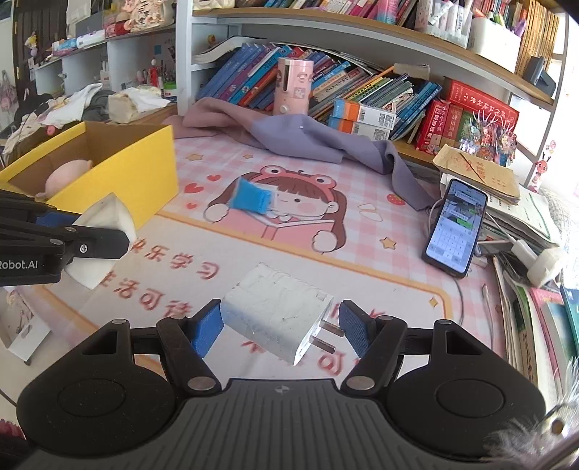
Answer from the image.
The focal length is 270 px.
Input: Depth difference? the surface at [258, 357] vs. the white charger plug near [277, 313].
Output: The surface at [258, 357] is 10.9 centimetres farther back.
